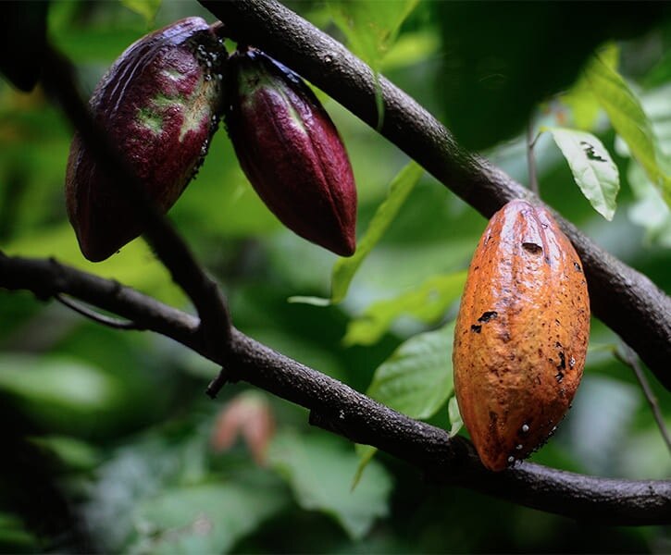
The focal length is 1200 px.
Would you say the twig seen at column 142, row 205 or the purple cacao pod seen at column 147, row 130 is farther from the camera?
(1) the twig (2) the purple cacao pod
(2)
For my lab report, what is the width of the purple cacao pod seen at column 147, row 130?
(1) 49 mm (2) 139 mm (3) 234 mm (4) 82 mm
(4)
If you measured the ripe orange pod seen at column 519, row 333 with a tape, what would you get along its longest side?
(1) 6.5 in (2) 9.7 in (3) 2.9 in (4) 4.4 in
(1)
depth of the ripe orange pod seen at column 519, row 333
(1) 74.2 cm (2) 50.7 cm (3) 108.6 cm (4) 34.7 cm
(1)
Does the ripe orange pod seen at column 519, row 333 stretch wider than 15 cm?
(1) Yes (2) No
(2)
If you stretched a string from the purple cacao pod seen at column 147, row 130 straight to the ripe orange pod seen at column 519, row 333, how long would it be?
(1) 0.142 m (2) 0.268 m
(2)
